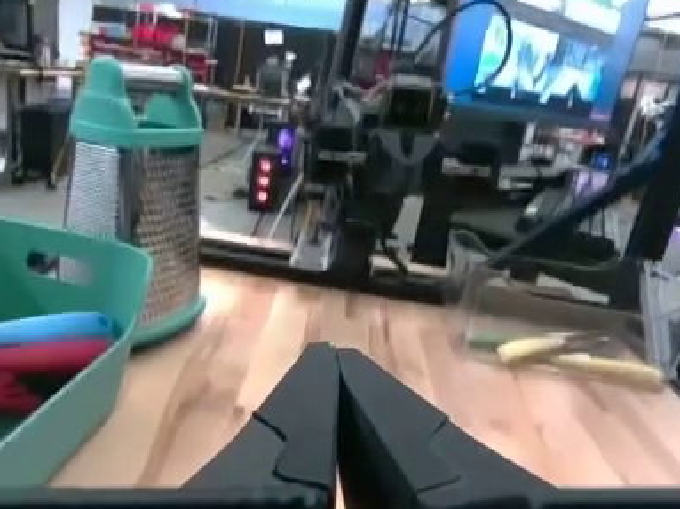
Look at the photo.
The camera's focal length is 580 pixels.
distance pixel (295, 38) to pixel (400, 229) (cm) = 396
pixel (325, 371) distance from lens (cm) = 9
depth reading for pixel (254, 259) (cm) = 76
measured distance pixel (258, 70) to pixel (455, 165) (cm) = 415
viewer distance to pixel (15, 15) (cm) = 396
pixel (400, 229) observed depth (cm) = 80
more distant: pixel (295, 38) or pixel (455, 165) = pixel (295, 38)
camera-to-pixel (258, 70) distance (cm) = 446
